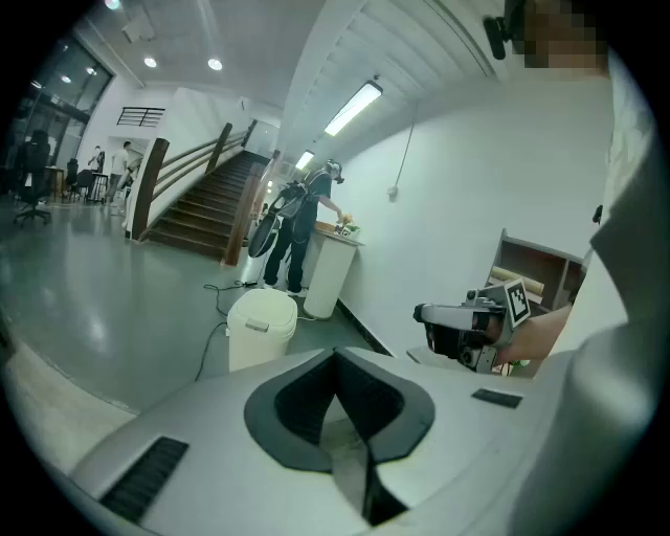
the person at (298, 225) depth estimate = 1.50 m
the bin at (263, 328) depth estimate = 0.42 m
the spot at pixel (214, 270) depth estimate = 1.54 m
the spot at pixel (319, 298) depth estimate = 1.43 m
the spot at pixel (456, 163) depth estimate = 0.87 m
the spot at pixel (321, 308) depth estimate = 1.44 m
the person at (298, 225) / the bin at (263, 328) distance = 1.24 m
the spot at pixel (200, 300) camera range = 0.99 m
